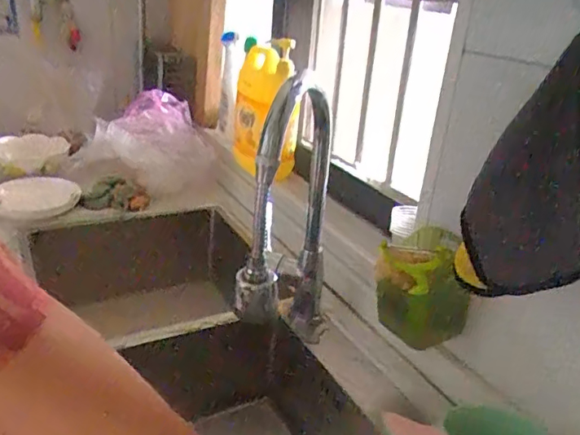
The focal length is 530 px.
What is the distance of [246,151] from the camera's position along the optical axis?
1.048 m

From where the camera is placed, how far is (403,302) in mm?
611

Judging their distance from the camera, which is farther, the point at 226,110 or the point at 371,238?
the point at 226,110

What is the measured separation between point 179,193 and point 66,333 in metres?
0.942

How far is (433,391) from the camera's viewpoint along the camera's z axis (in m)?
0.684

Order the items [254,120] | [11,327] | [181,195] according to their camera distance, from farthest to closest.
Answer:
[181,195] → [254,120] → [11,327]

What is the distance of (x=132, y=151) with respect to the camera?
1.166 metres

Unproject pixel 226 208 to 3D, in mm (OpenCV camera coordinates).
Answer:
(-143, -19, 1177)

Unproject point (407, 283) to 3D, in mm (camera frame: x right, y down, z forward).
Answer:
(132, 73, 589)

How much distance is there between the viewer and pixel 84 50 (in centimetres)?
149.9

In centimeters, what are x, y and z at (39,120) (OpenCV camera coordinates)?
(-64.7, -25.2, 135.9)

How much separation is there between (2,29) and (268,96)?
85.9 cm

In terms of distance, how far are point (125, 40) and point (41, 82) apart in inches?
11.47

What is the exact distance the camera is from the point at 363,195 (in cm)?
90.5

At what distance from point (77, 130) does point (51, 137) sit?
6.4 cm

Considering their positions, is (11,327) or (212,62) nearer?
(11,327)

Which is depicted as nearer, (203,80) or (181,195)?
(181,195)

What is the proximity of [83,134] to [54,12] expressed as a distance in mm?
397

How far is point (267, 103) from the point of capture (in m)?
1.000

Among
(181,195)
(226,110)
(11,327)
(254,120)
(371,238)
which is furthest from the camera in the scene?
(226,110)

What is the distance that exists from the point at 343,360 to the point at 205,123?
852 millimetres

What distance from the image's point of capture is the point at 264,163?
517mm

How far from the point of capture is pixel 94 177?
1192 millimetres
